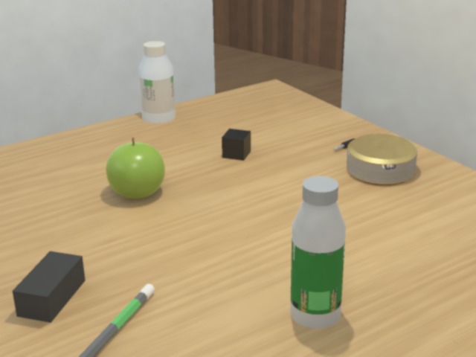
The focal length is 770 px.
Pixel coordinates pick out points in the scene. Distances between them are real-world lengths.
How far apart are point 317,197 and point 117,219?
1.004 feet

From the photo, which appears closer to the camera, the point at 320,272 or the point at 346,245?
the point at 320,272

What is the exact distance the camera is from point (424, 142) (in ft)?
4.103

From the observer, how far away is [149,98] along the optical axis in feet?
3.607

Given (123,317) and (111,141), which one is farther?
(111,141)

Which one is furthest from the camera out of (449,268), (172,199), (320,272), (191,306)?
(172,199)

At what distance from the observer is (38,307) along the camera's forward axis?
696 millimetres

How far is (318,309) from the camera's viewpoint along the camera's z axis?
679 millimetres

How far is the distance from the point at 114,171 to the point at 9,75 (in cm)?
45.5

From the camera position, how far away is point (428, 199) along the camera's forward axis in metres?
0.899

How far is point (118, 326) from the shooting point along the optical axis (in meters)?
0.684

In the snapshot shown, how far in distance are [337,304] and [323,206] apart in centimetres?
10.0

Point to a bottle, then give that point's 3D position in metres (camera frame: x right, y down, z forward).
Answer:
(156,84), at (-0.115, -0.133, 1.088)

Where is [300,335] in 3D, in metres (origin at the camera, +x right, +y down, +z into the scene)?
(0.055, 0.138, 0.679)

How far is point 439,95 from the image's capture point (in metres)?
1.196

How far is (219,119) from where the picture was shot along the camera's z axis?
112.6 centimetres

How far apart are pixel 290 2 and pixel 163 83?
127.95 inches

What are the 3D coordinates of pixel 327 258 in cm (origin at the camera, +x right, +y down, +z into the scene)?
(7.6, 6.8, 65.5)
